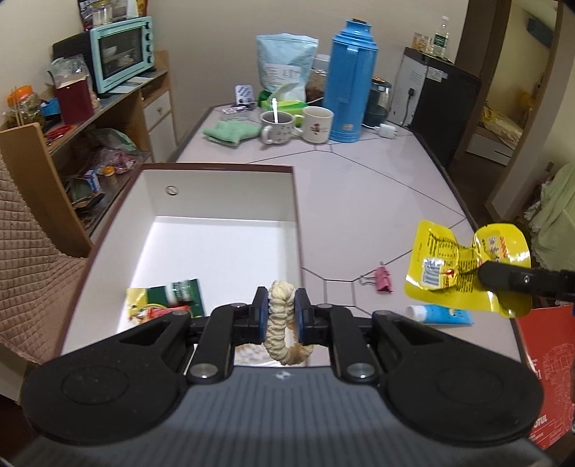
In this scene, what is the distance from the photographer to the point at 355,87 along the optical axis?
0.60 meters

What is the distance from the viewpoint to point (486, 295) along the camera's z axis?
0.482 ft

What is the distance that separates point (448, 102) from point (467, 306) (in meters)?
1.09

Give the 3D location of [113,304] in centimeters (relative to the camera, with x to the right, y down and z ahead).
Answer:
(-22.6, 10.1, 29.6)

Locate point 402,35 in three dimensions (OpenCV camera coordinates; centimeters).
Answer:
(57.1, -92.0, 93.4)

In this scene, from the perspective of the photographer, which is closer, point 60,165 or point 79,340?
point 79,340

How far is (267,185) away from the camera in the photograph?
41.4 cm

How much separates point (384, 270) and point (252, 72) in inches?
46.68

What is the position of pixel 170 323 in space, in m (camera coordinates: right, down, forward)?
(-0.042, 0.035, 0.089)

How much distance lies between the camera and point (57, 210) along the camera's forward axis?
2.139 ft

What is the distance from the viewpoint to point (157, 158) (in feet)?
4.15

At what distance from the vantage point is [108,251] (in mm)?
288

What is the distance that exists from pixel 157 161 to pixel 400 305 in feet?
4.30

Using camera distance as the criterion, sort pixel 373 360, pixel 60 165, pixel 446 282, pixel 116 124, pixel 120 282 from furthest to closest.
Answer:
1. pixel 116 124
2. pixel 60 165
3. pixel 120 282
4. pixel 446 282
5. pixel 373 360

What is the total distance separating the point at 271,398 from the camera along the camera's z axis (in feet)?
0.17

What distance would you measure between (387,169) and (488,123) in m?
2.99

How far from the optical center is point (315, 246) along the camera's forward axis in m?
0.45

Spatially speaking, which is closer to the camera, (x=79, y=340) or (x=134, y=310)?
(x=79, y=340)

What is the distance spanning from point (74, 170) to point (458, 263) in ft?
4.31

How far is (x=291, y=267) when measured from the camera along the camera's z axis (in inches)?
13.98

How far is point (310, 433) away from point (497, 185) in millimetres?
2528

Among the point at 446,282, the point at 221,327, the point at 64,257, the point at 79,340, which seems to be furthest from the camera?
the point at 64,257
